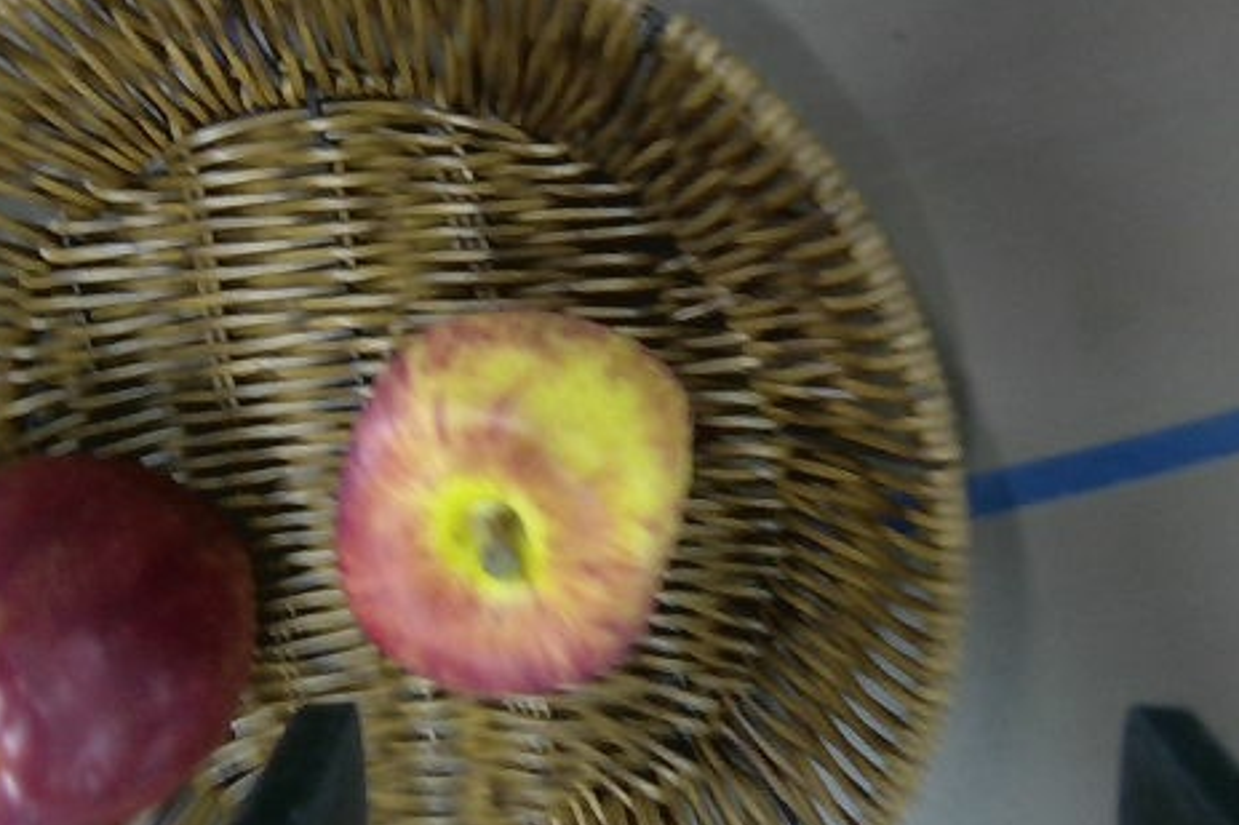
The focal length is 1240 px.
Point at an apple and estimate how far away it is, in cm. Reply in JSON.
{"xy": [514, 487], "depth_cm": 21.3}
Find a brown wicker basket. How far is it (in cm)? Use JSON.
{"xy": [145, 214], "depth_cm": 27.3}
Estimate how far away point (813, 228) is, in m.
0.237
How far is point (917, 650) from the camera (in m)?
0.250
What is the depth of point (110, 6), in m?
0.241
